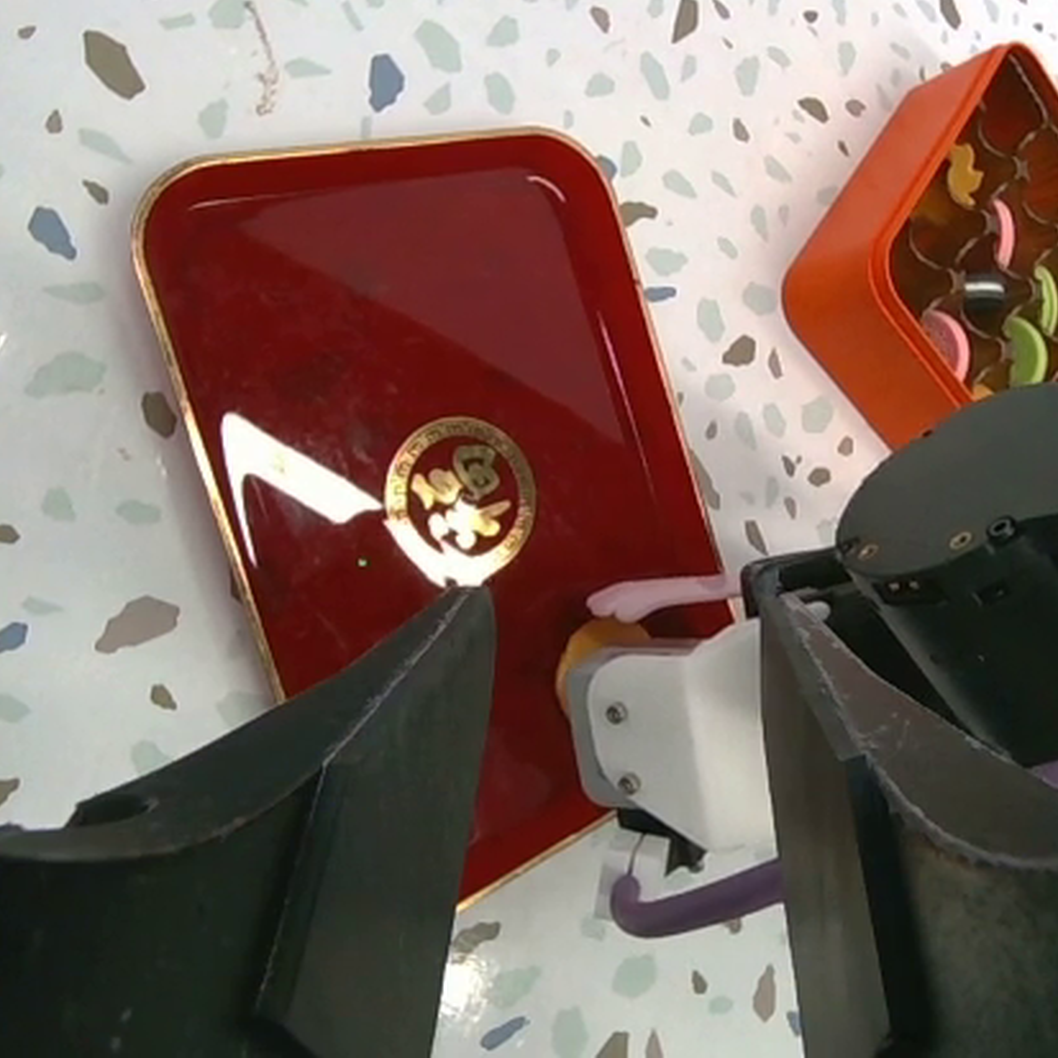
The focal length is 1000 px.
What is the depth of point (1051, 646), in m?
0.178
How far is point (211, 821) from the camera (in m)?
0.069
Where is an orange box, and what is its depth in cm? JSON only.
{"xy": [923, 257], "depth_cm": 44.5}
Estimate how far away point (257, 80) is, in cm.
32.0
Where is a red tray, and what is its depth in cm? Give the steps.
Position in the image: (403, 329)
Edge pixels: (348, 148), (567, 836)
Size in pixels = √((567 - 348)² + (836 - 148)²) = 722 px
True size ≈ 24.3 cm
Distance from the camera = focal length · true size / size in pixels = 1000 · 24.3 / 722 = 33.7 cm
